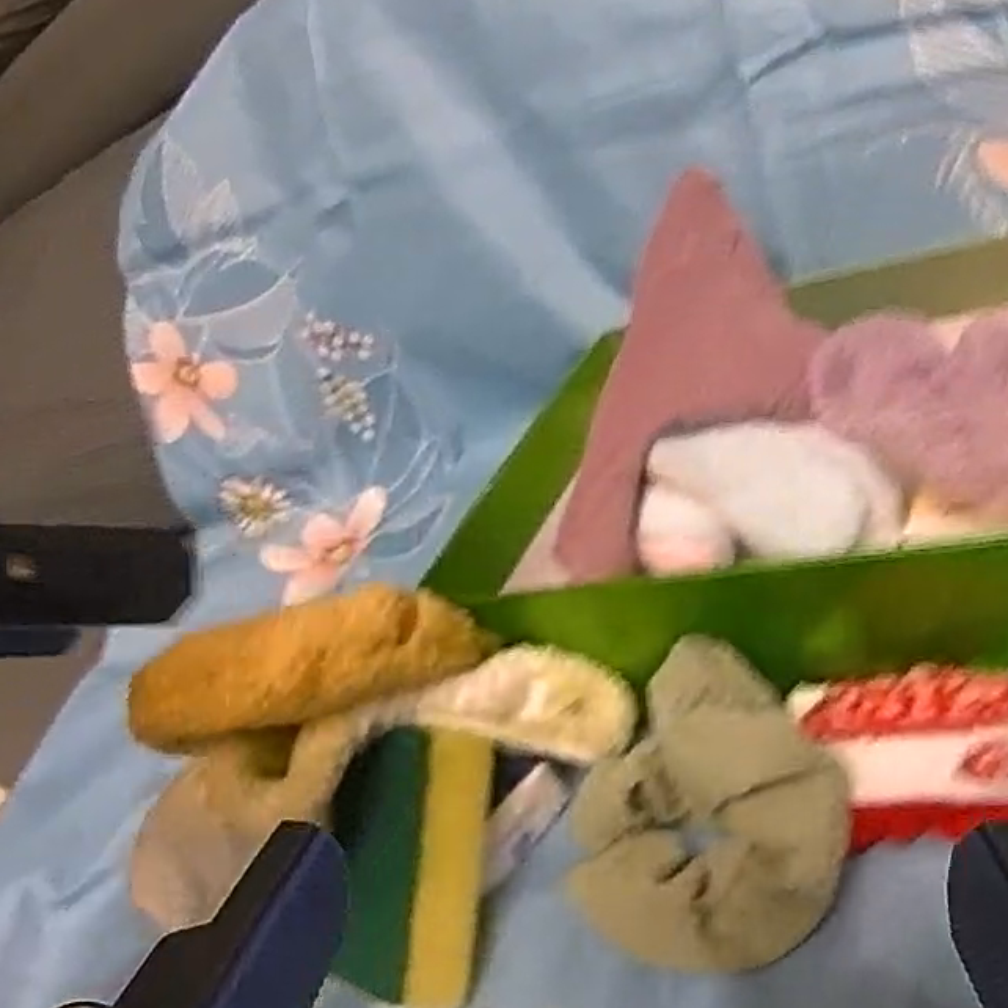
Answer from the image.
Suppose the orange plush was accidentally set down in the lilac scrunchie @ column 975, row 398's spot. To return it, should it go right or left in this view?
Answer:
left
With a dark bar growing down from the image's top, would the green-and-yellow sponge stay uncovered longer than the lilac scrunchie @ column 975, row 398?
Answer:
yes
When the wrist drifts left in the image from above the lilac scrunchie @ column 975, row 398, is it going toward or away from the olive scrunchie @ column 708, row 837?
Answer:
toward
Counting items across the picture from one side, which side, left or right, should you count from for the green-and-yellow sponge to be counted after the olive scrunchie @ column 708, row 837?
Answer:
right
